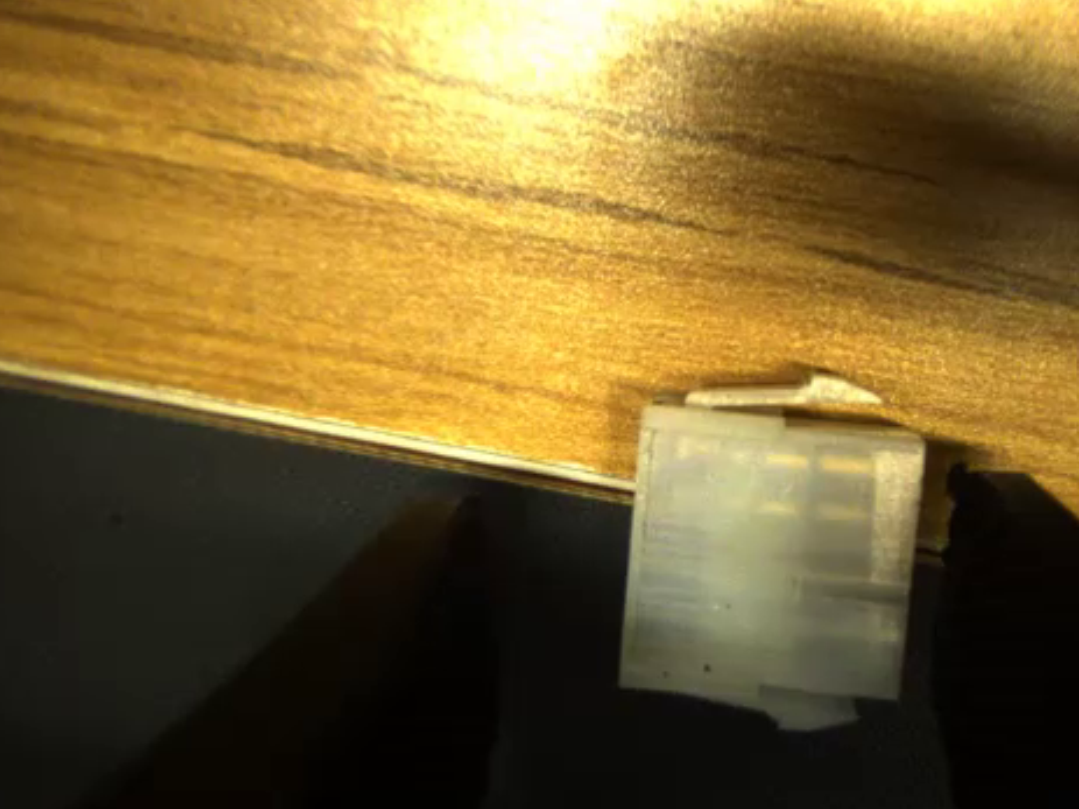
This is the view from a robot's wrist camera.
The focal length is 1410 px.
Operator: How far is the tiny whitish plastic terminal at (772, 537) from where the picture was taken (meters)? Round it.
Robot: 0.14
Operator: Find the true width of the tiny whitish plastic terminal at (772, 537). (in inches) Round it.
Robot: 1
